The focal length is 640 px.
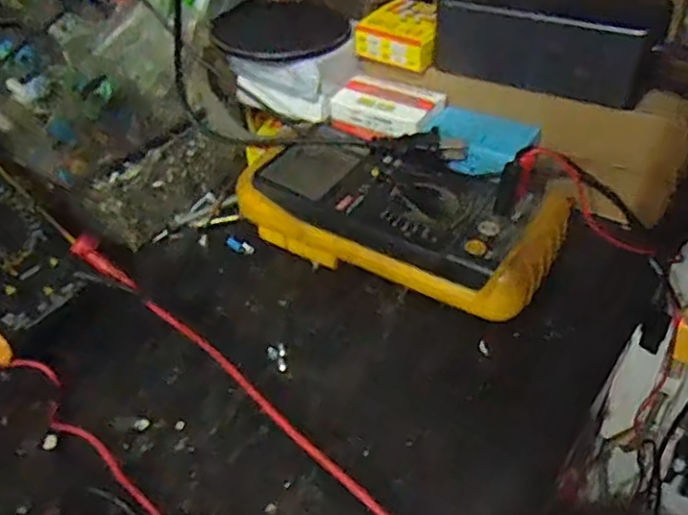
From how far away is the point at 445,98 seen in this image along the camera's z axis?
429mm

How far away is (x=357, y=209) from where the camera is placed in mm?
371

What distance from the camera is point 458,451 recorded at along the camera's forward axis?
29.7 cm

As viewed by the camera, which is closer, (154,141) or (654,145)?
(654,145)

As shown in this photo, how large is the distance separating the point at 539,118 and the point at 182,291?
25.0 centimetres

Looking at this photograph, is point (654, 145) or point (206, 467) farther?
point (654, 145)

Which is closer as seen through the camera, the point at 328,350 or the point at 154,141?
the point at 328,350

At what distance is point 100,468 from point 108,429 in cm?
3.2

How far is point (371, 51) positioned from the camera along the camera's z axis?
437 mm

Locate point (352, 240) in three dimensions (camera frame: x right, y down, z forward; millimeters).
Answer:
(5, -10, 367)

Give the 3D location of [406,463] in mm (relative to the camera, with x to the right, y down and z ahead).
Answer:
(29, 94, 291)

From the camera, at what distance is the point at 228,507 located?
280 millimetres

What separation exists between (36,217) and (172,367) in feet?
0.419

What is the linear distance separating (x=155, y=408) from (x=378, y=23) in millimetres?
287

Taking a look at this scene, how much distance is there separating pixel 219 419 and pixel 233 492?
4.2 centimetres

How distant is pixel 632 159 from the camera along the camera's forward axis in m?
0.383

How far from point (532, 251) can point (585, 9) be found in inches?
6.44

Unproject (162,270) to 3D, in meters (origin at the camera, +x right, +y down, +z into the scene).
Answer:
(-0.118, 0.008, 0.416)

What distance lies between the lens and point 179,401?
328 mm

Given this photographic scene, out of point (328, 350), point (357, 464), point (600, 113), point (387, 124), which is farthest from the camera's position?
point (387, 124)

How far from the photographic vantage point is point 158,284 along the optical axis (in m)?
0.407

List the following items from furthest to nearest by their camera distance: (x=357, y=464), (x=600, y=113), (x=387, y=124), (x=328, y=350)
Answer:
1. (x=387, y=124)
2. (x=600, y=113)
3. (x=328, y=350)
4. (x=357, y=464)

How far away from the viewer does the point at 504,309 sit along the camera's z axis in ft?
1.096
